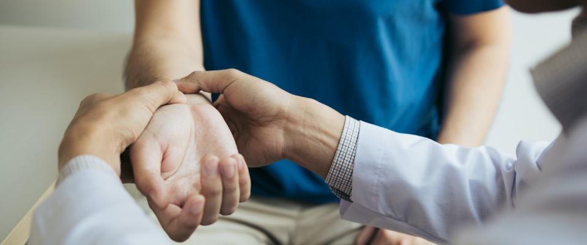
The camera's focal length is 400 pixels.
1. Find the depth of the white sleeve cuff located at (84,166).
43.4 cm.
